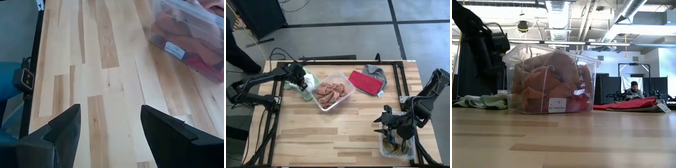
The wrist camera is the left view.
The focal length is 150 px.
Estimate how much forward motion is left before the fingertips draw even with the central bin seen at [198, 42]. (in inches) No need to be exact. 9 inches.
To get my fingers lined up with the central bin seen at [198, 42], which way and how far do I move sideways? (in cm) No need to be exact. Right: 20 centimetres.
